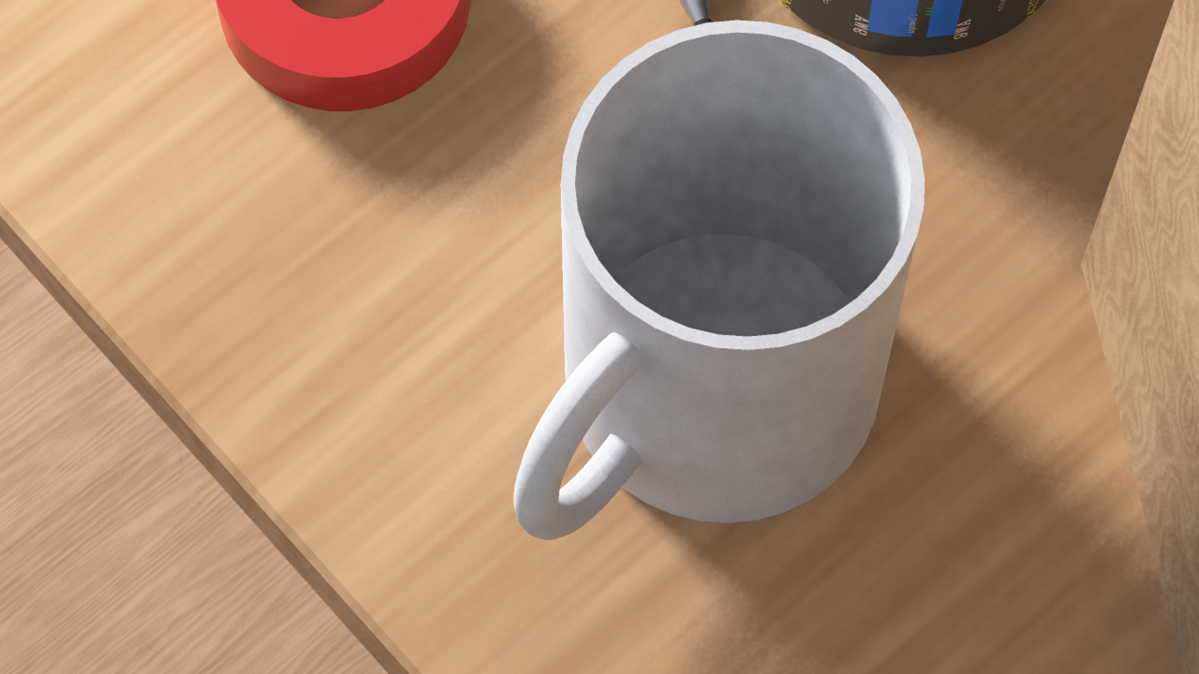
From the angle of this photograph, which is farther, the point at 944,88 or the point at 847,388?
the point at 944,88

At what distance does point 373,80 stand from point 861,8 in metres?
0.123

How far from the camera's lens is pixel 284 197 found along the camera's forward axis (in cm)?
79.7

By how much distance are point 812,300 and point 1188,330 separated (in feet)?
0.381

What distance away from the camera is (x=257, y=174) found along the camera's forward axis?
799 millimetres

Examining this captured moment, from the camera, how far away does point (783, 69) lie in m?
0.703

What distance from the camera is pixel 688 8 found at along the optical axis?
0.807 m

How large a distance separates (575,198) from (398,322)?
0.121 metres

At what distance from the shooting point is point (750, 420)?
0.700 meters

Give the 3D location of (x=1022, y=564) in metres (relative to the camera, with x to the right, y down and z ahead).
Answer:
(0.102, 0.055, 0.760)

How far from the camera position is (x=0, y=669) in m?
1.488

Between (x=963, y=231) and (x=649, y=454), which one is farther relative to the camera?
(x=963, y=231)

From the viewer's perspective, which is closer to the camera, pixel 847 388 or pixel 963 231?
pixel 847 388

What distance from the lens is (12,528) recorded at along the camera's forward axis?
1.515 metres

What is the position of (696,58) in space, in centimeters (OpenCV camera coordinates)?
(2.1, -6.2, 69.8)

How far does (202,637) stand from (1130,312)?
32.44 inches

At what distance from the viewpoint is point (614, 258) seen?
0.773m

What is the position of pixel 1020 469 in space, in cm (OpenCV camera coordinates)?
(10.3, 3.2, 76.9)

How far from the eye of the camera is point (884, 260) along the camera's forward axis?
0.731 meters

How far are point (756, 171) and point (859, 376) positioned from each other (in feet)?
0.231

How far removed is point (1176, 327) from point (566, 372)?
0.150 m
